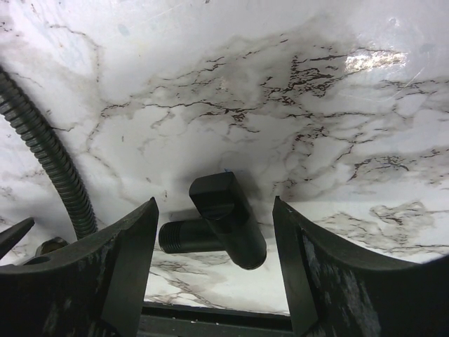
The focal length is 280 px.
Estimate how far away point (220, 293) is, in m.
0.232
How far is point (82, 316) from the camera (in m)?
0.071
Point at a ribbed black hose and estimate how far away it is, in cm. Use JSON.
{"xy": [17, 109], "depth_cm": 14.1}
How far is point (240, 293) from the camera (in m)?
0.226
